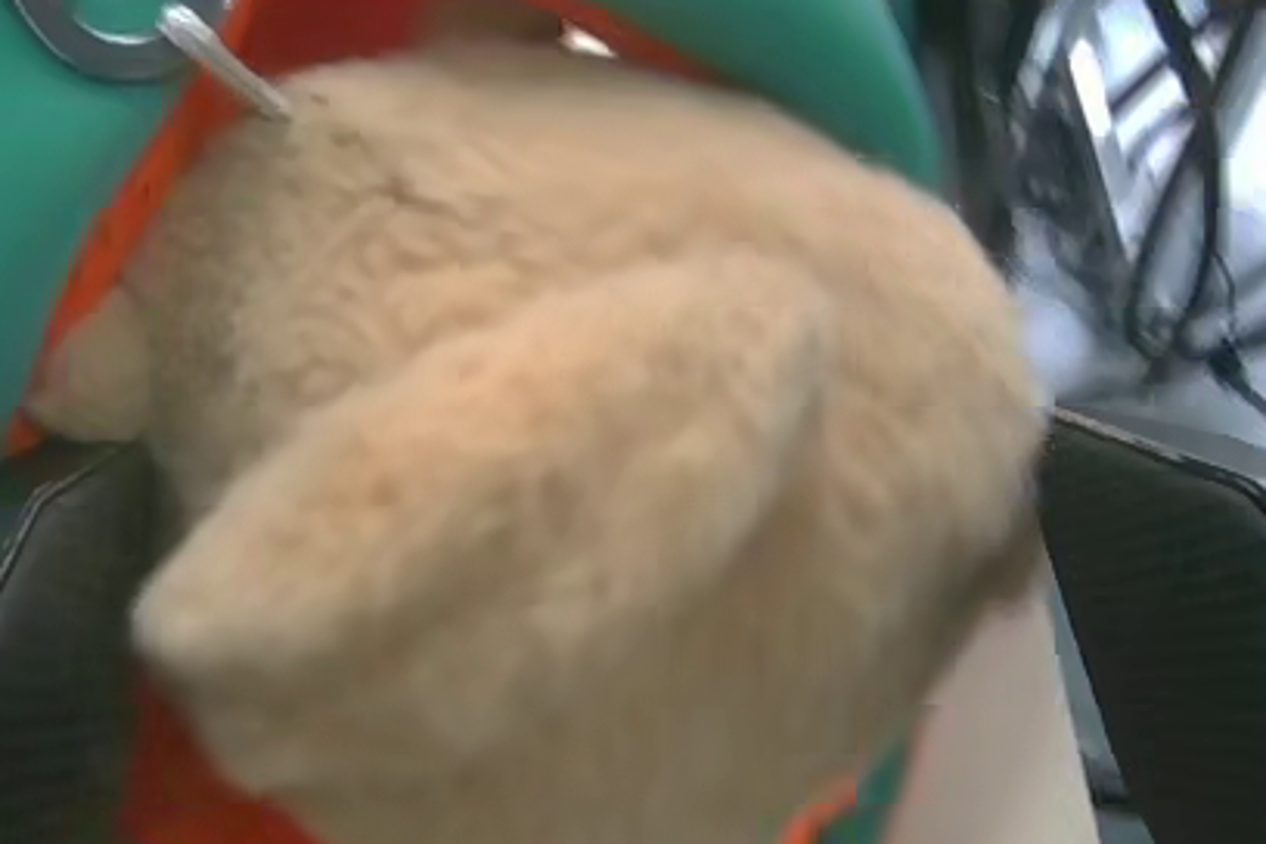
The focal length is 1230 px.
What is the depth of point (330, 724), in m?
0.072
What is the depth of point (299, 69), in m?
0.089
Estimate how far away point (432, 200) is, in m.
0.082
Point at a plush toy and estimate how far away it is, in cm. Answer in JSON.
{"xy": [588, 417], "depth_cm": 6.9}
